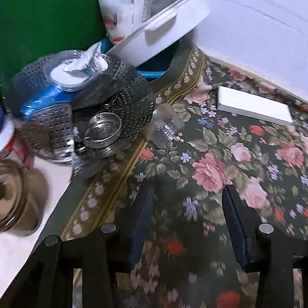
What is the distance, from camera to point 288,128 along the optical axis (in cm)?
35.3

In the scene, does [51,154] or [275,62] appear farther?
[275,62]

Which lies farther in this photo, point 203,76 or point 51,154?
point 203,76

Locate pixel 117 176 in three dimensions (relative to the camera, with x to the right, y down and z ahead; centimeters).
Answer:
(-5.0, 3.0, 26.1)

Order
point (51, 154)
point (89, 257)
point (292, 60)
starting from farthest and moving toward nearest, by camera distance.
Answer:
point (292, 60) → point (51, 154) → point (89, 257)

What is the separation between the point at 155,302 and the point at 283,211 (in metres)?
0.221

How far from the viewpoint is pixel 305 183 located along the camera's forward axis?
0.900 ft

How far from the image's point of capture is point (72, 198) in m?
0.237

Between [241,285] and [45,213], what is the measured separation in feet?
0.842

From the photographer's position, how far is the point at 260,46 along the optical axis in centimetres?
34.2

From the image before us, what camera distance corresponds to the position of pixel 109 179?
258 mm

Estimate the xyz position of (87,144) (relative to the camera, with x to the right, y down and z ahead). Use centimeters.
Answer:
(-7.9, -1.1, 22.7)

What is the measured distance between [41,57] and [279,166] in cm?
43.1

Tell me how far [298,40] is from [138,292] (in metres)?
0.516

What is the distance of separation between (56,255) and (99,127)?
0.181m

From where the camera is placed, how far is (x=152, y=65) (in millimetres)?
308

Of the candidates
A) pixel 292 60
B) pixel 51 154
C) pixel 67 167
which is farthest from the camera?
pixel 292 60

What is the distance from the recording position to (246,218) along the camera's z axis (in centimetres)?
7.9

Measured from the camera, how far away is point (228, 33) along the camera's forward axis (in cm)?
35.6

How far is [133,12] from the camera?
23.3 centimetres

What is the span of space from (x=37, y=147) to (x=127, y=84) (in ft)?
0.519

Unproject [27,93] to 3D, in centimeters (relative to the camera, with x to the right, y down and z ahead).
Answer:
(-17.5, -7.5, 22.1)
